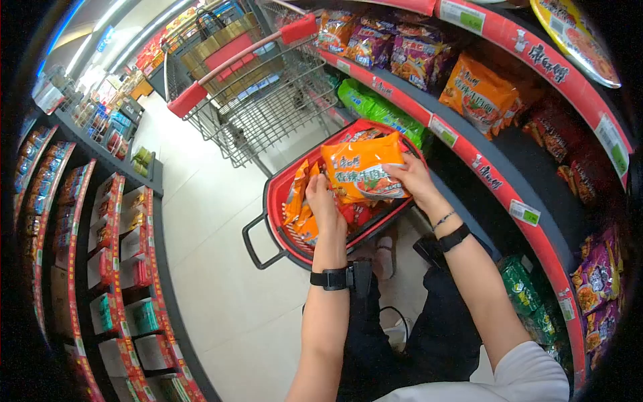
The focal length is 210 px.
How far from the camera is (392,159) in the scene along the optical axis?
38.2 centimetres

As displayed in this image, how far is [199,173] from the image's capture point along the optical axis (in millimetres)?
1357

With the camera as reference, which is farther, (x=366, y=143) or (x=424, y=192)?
(x=366, y=143)

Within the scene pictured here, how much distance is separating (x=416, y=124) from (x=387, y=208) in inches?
10.86

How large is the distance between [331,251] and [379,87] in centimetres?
47.8

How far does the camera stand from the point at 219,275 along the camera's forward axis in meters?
0.875

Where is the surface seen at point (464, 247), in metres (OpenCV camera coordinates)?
(0.220, 0.076, 0.276)

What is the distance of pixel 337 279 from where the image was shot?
0.322 meters

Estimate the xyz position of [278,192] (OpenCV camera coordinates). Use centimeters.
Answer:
(-15.4, -2.7, 62.8)

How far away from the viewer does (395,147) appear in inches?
14.48

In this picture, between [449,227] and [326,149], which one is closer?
[449,227]

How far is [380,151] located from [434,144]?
0.420m

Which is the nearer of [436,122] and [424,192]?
[424,192]

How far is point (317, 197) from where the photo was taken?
0.366 meters

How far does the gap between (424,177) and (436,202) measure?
0.052 metres

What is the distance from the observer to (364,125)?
59.5 centimetres

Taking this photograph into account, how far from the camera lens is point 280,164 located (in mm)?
1070

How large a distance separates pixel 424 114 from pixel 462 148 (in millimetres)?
130

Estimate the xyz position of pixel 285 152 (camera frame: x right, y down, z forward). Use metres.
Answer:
(-0.236, -0.263, 1.091)

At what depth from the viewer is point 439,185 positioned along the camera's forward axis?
674 mm

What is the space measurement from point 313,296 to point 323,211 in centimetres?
14.6
